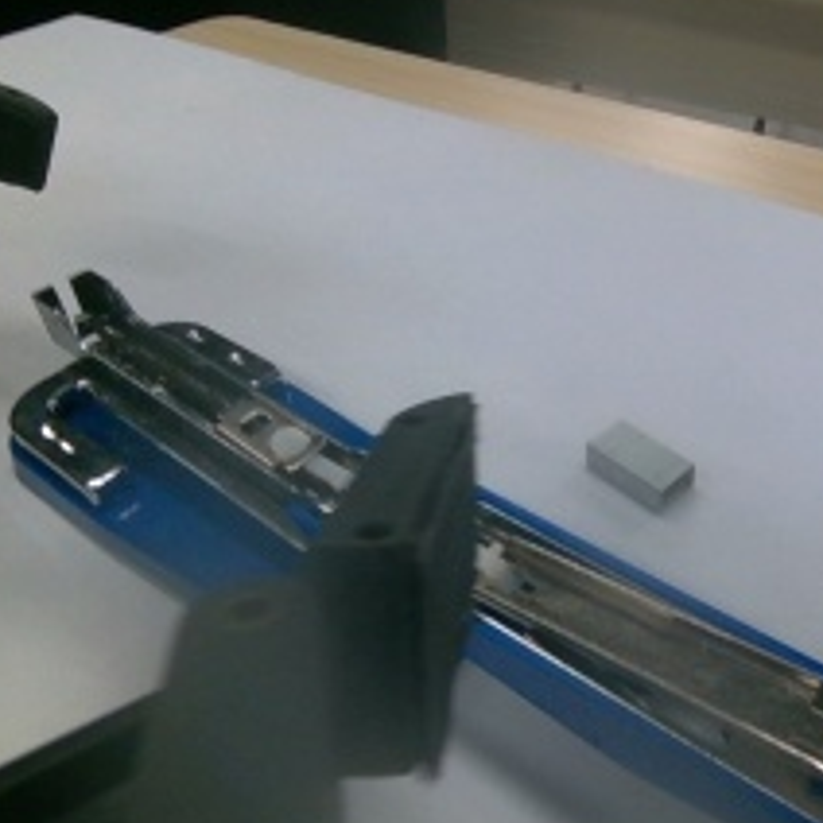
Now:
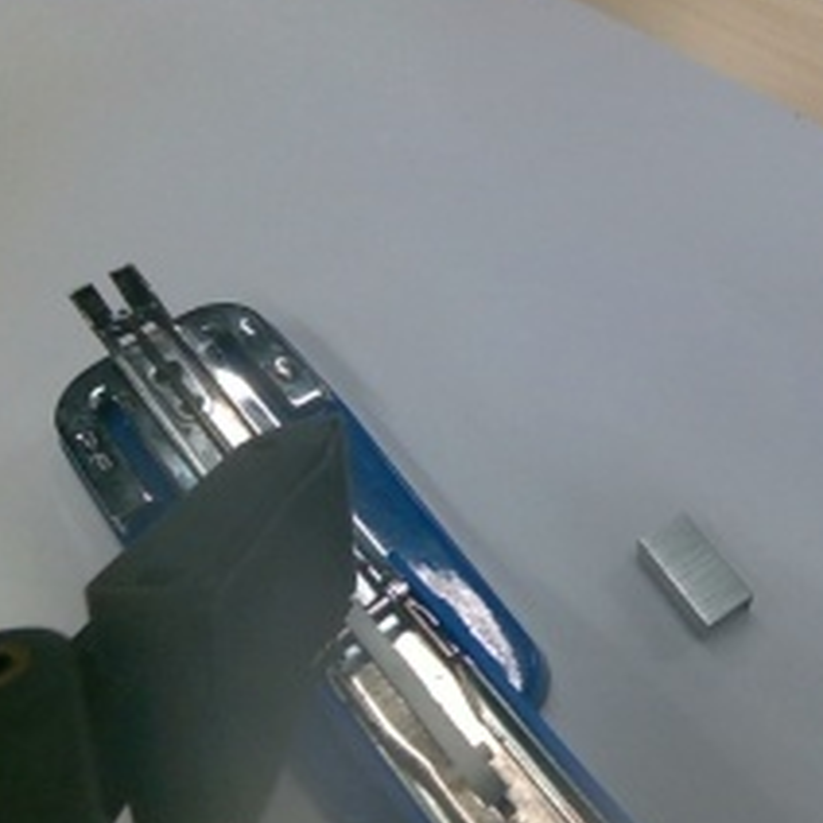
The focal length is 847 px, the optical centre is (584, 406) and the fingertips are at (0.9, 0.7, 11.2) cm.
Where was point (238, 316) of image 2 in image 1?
[185, 329]
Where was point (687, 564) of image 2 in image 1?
[632, 453]
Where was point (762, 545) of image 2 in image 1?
[691, 439]
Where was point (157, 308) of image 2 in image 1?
[119, 313]
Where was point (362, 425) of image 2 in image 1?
[314, 396]
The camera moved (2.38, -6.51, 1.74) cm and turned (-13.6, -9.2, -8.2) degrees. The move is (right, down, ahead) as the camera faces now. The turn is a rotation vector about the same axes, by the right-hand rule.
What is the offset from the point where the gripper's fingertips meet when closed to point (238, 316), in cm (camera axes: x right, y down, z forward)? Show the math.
Same point in image 1: (185, 329)
Lens distortion: small
With the camera's turn undone = (185, 329) rotated by (13.6, 9.2, 8.2) degrees = (352, 81)
Parallax in y = 81 - 316 = -235 px
Pixels from centre = 81 - 406 = -325 px
Depth = (focal length × move down - pixels from centre × move ahead) / parallax = (847 × (-6.51) - (-325) × 1.74) / (-235) = (-5513.97 - (-565.5)) / (-235) = -4948.47 / (-235) = 21.1 cm
Right of the camera = (x - centre x) × depth / focal length = (238 - 584) × 21.1 / 847 = -8.6 cm
Down from the camera = (y - centre y) × depth / focal length = (316 - 406) × 21.1 / 847 = -2.2 cm
Offset = (right, down, depth) - fingertips = (-8.6, -2.2, 21.1) - (0.9, 0.7, 11.2) = (-9.5, -2.9, 9.9) cm
Between the fingers? no
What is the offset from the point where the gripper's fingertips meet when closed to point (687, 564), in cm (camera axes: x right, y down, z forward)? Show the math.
Same point in image 1: (632, 453)
Lens distortion: small
With the camera's turn undone = (632, 453) rotated by (13.6, 9.2, 8.2) degrees = (780, 266)
Parallax in y = 266 - 564 = -298 px
Pixels from centre = 266 - 406 = -140 px
Depth = (focal length × move down - pixels from centre × move ahead) / parallax = (847 × (-6.51) - (-140) × 1.74) / (-298) = (-5513.97 - (-243.6)) / (-298) = -5270.37 / (-298) = 17.7 cm
Right of the camera = (x - centre x) × depth / focal length = (687 - 584) × 17.7 / 847 = 2.2 cm
Down from the camera = (y - centre y) × depth / focal length = (564 - 406) × 17.7 / 847 = 3.3 cm
Offset = (right, down, depth) - fingertips = (2.2, 3.3, 17.7) - (0.9, 0.7, 11.2) = (1.3, 2.6, 6.5) cm
Between the fingers? no
